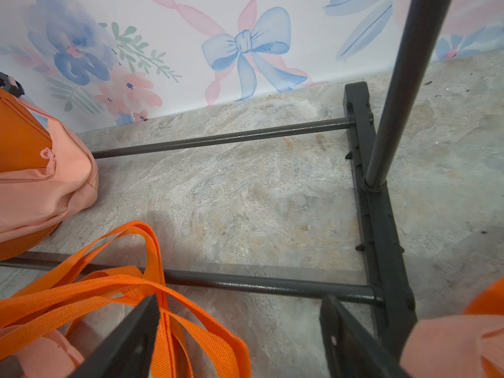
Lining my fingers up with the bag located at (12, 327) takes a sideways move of 21 cm left.
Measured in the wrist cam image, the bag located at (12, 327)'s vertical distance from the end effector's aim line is 11 cm down.
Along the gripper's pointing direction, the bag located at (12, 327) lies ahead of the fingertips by 6 cm.
